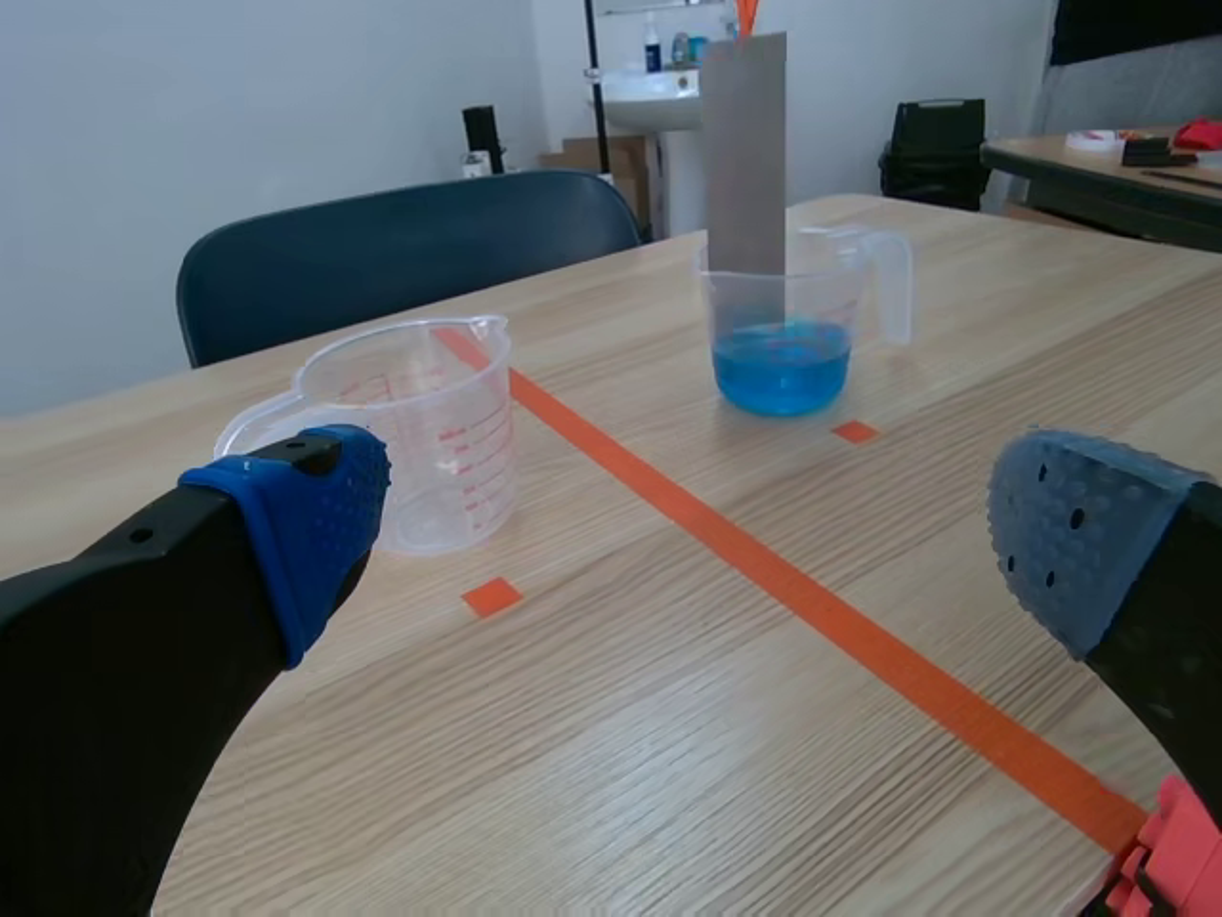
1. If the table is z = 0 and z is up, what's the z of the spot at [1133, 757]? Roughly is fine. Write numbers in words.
Zero millimetres.
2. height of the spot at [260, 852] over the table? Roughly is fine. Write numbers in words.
Zero millimetres.
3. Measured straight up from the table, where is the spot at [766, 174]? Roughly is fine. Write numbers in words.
One hundred thirty-three millimetres.
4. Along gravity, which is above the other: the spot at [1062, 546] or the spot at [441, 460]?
The spot at [1062, 546].
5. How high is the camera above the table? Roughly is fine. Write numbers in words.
Two hundred six millimetres.
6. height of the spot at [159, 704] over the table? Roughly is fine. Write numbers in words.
One hundred fifty-four millimetres.
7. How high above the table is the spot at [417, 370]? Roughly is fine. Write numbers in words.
Sixty-five millimetres.
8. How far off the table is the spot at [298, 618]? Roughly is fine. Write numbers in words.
One hundred forty-six millimetres.
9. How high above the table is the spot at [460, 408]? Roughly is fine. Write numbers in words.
Seventy-seven millimetres.
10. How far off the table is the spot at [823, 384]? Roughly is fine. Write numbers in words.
Twenty-one millimetres.
